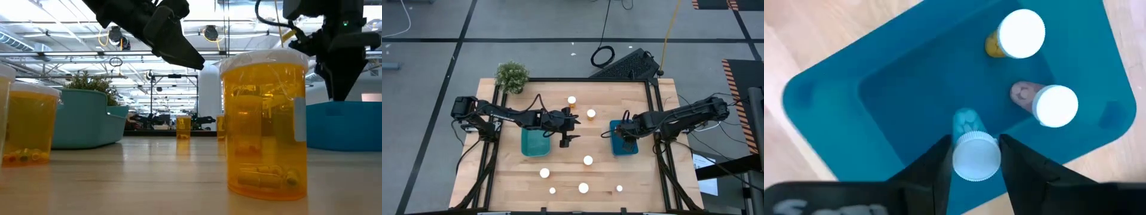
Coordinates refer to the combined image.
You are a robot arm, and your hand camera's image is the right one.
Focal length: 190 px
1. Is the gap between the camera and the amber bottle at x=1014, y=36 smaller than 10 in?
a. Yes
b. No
a. Yes
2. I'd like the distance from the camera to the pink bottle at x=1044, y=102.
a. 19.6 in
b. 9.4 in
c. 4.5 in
c. 4.5 in
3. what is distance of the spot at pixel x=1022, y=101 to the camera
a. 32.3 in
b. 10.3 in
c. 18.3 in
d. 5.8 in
d. 5.8 in
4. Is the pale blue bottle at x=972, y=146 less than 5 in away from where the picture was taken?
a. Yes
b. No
a. Yes
